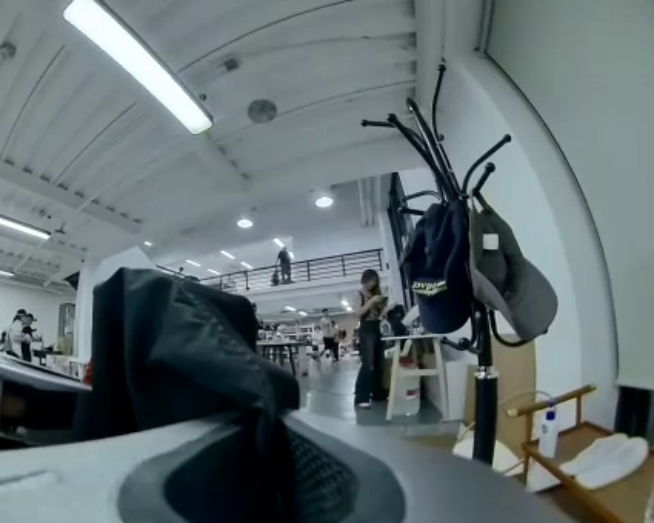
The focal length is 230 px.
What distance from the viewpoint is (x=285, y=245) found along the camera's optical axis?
474.6 centimetres

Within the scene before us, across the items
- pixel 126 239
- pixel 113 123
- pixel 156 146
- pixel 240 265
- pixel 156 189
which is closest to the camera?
pixel 113 123

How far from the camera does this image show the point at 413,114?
2.200ft

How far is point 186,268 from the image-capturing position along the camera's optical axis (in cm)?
425.4

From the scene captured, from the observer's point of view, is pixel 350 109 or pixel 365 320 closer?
pixel 350 109

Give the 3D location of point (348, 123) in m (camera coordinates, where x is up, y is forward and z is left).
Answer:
(1.269, 2.078, -0.238)

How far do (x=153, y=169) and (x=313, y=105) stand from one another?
173.6 centimetres

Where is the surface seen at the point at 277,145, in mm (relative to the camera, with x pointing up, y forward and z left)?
(1149, 2163, 437)

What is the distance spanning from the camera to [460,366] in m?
1.774

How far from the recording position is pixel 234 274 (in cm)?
455.2

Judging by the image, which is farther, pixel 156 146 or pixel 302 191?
pixel 302 191

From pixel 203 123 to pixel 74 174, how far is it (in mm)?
1767

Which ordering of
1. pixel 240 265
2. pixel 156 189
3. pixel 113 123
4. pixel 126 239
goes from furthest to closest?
pixel 240 265 → pixel 126 239 → pixel 156 189 → pixel 113 123

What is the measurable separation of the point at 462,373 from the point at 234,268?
4.267 meters

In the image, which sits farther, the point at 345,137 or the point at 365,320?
the point at 365,320

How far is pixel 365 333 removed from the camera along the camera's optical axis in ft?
8.604

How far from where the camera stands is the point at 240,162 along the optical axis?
2.251 meters

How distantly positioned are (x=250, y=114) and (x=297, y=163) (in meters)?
1.076

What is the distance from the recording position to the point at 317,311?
437.8 cm

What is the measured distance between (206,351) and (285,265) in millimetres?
4598

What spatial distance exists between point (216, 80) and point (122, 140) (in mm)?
1041

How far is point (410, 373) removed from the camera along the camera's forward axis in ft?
6.510

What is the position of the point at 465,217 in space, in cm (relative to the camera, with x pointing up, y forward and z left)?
(9.8, 49.1, -29.9)
